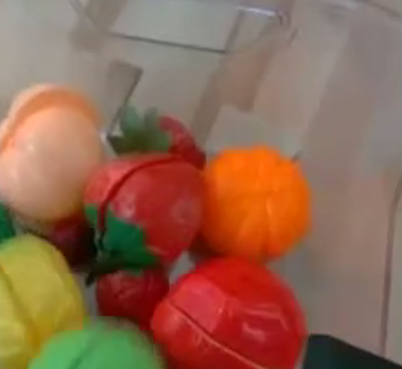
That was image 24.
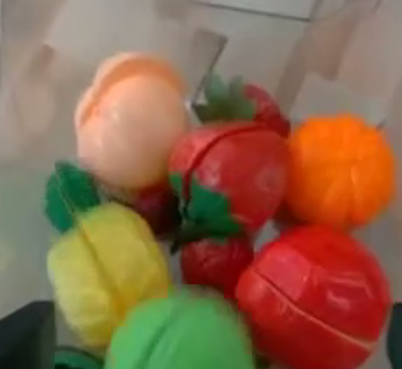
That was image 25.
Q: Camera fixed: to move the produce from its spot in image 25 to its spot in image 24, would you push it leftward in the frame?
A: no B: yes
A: B
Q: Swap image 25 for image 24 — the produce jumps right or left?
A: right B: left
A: B
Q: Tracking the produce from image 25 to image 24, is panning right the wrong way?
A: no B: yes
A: B
